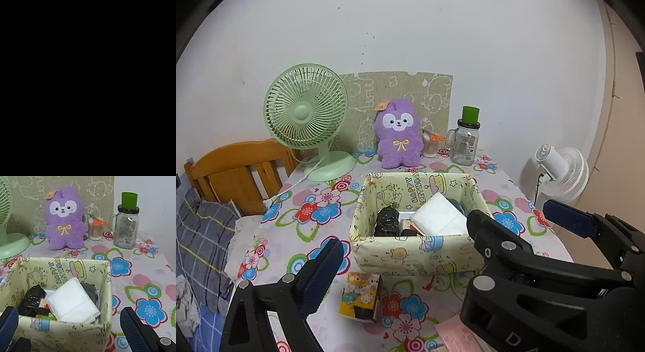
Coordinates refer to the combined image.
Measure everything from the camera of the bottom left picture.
the black crinkled roll seen at (31, 300) vs the pale yellow cartoon-print fabric box seen at (70, 333), which is further away
Answer:
black crinkled roll
Which of these is closer to the viewer: the cotton-swab cup seen at (96, 230) or the white folded cloth seen at (74, 303)?
Answer:
white folded cloth
I'd like to know the width of the purple plush bunny seen at (65, 219). In centimetres, please. A rough figure will do.
Answer:
12
